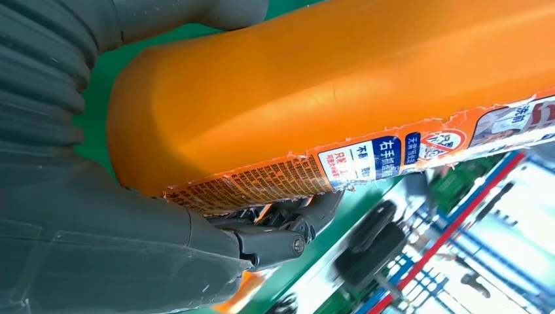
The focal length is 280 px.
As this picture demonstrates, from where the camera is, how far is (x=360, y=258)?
34.74 inches

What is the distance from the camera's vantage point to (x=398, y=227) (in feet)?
2.85

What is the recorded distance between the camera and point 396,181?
2.532 feet

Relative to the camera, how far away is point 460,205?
7.329 ft

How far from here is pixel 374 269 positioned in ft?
2.89

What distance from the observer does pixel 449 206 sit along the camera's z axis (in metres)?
2.21

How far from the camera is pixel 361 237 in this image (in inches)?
31.22
